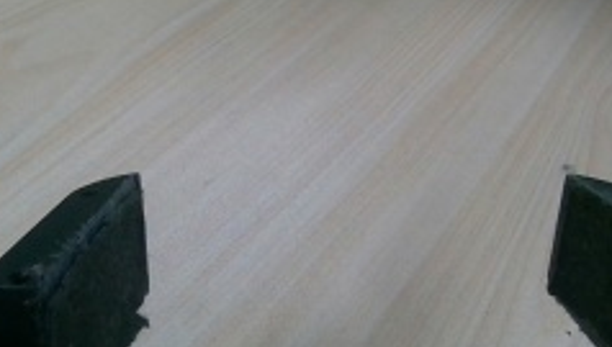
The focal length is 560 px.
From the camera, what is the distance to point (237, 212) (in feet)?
0.54

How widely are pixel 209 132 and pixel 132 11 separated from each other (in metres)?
0.07

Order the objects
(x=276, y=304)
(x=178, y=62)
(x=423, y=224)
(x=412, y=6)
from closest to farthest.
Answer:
1. (x=276, y=304)
2. (x=423, y=224)
3. (x=178, y=62)
4. (x=412, y=6)

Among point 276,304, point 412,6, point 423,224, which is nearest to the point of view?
point 276,304

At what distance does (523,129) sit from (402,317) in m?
0.09

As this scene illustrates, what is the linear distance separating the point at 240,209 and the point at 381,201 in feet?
0.14

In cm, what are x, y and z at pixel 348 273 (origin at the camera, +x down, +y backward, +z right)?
(2.8, -15.8, 1.2)

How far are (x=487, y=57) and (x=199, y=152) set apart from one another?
0.400 ft

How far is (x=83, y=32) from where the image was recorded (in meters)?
0.20

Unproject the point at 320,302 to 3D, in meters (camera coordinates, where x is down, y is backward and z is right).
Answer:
(0.035, -0.152, 0.004)

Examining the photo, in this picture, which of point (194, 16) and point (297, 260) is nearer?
point (297, 260)

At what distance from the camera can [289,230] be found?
0.537 ft

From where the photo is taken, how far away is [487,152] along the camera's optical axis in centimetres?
19.3

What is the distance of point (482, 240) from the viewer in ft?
0.56

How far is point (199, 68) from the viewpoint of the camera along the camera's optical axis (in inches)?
7.74

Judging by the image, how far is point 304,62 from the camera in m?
0.21

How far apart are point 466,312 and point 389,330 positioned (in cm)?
2.4

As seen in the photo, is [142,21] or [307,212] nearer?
[307,212]

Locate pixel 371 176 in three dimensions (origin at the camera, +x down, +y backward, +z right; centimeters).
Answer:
(0.1, -18.0, 2.1)

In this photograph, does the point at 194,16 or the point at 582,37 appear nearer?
the point at 194,16

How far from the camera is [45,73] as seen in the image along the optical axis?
185 millimetres

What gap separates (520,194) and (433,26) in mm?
82

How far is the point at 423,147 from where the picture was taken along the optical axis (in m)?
0.19
